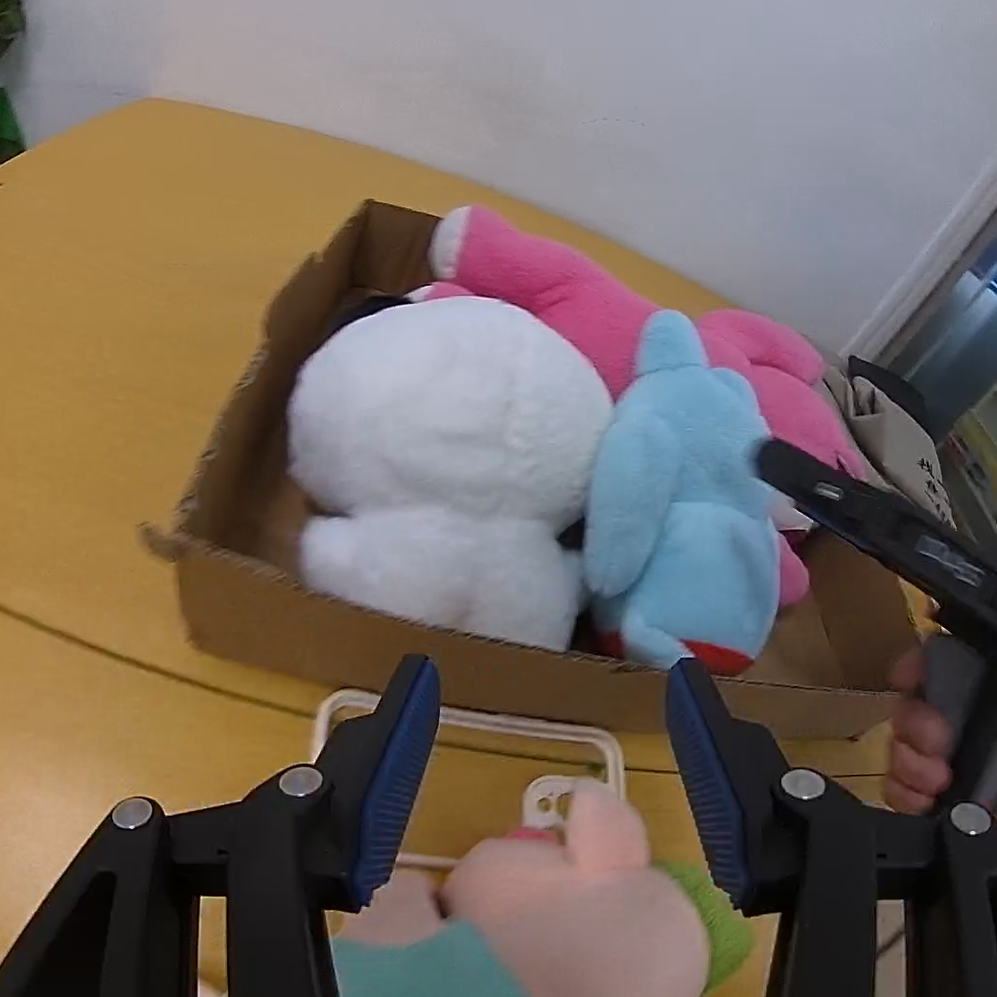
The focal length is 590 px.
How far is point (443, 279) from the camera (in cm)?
38.0
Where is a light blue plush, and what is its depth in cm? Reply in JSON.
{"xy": [678, 434], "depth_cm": 27.8}
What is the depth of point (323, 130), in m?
0.636
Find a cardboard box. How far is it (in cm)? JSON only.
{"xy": [822, 672], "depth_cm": 42.2}
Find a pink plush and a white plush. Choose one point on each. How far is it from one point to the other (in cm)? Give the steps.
Pink plush: at (480, 253), depth ≈ 36.5 cm
White plush: at (449, 426), depth ≈ 23.2 cm
Difference across the image ≈ 13.7 cm
Depth difference = 36.5 - 23.2 = 13.3 cm
Total distance = sqrt(difference across the image^2 + depth difference^2) = sqrt(13.7^2 + 13.3^2) = 19.1 cm
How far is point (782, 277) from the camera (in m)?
0.869
